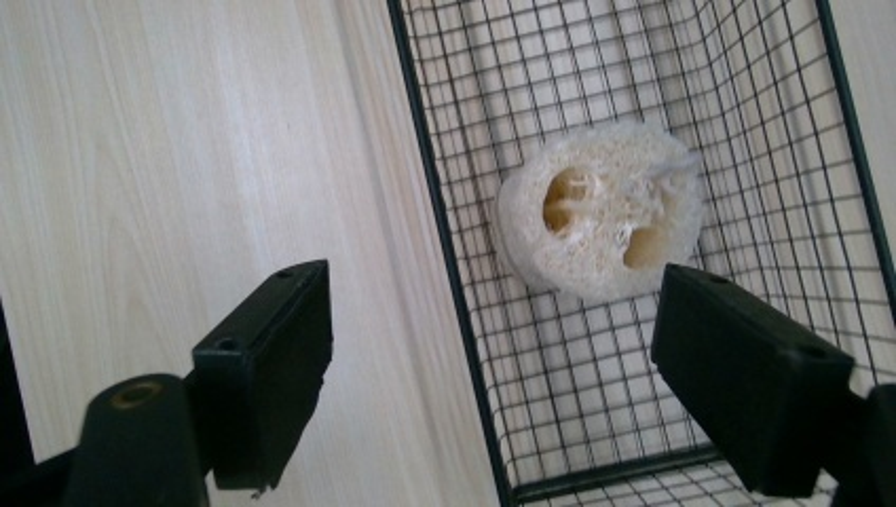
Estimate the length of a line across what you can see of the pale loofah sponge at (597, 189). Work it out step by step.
True size ≈ 5.9 cm
Edge pixels: (589, 129), (612, 301)
Apparent size = √((612 − 589)² + (301 − 129)²) = 174 px
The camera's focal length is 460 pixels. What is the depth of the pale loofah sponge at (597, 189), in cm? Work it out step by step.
Distance = focal length × true size ÷ apparent size = 460 × 5.9 ÷ 174 = 15.6 cm
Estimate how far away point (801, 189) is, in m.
0.226
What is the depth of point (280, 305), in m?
0.078
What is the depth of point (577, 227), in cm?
15.7
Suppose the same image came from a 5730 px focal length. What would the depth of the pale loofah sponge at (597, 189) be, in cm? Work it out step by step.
Distance = focal length × true size ÷ apparent size = 5730 × 5.9 ÷ 174 = 194.3 cm
